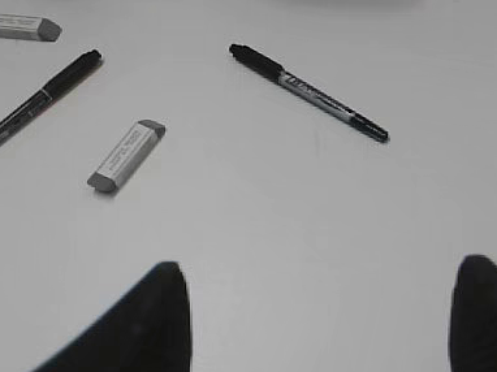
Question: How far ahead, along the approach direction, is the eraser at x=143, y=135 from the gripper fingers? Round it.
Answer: I'd say 30 centimeters.

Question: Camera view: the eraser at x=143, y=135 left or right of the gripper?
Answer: Left for the eraser at x=143, y=135.

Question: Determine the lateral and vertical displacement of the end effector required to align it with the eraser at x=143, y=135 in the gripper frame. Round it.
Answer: It's 11 centimeters to the left and 8 centimeters down.

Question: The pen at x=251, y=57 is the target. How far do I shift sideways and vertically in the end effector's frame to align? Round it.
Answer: To line the gripper up with the pen at x=251, y=57 in its own frame, it should move 5 centimeters to the left and 4 centimeters down.

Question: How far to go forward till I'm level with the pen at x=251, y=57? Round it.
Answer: Looks like 36 centimeters.

